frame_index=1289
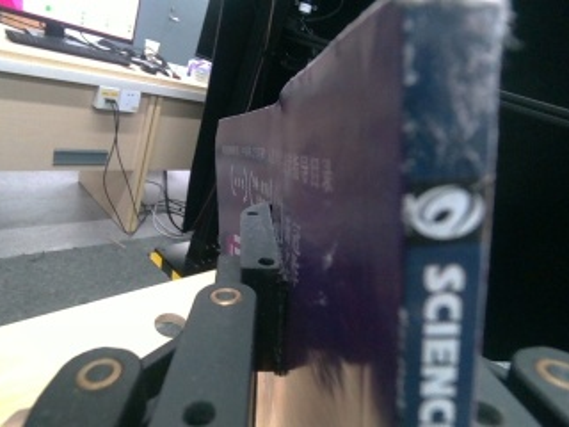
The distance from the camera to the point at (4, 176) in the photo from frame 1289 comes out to 1.85 metres.
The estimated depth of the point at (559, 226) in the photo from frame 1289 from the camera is 0.99 metres.
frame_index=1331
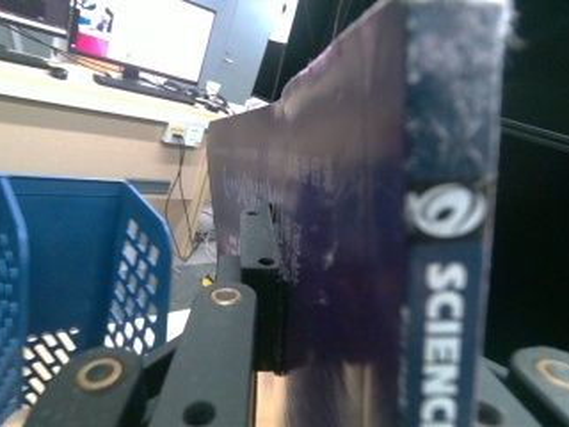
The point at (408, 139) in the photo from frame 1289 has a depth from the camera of 0.04 metres.
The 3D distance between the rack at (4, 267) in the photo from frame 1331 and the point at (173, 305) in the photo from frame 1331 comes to 1.46 metres.
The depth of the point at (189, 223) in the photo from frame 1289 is 1.72 metres.
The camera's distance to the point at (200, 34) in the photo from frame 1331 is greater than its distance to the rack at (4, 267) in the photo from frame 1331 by 1.61 metres.
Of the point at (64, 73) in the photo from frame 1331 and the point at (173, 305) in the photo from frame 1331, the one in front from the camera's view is the point at (64, 73) in the photo from frame 1331.
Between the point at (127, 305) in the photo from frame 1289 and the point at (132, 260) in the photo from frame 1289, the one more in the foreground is the point at (127, 305) in the photo from frame 1289.
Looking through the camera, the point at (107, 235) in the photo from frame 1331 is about 0.29 metres away.
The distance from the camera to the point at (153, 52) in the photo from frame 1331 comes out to 1.73 metres.
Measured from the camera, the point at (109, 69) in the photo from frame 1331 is 1.69 metres away.
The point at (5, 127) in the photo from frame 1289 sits 1.21 metres from the camera.
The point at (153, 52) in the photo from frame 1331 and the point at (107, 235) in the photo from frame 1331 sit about 1.69 metres from each other.
